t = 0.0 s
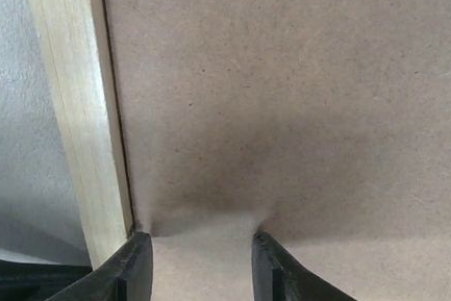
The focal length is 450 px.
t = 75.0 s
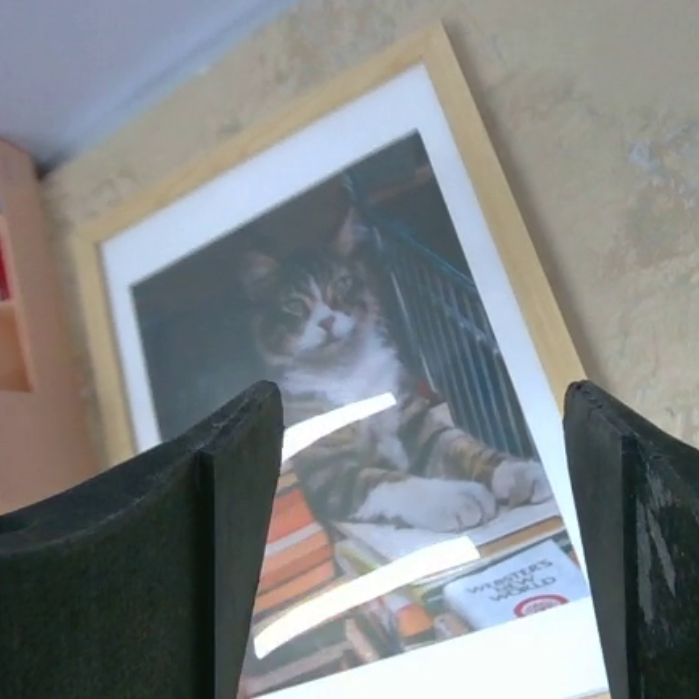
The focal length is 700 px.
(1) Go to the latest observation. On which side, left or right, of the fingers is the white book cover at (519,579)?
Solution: Right, as far as I can tell.
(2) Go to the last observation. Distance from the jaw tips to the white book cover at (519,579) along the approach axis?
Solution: Roughly 0.052 m.
